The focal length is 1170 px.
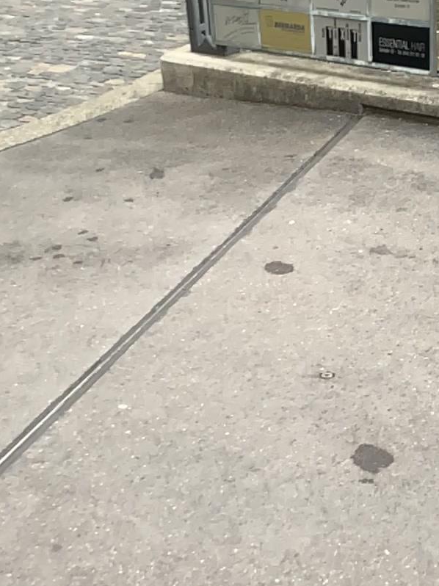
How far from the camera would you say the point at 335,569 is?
2186 millimetres

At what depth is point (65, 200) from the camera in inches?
173

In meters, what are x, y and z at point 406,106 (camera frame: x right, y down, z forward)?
(0.80, -0.79, 4.99)

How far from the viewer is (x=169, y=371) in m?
2.99

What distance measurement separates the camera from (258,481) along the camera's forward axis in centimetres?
249

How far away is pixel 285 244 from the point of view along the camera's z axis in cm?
372

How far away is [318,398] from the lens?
279cm

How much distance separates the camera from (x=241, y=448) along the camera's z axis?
8.59ft

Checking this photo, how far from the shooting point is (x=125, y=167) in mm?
4684

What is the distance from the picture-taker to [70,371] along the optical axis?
3.03 meters
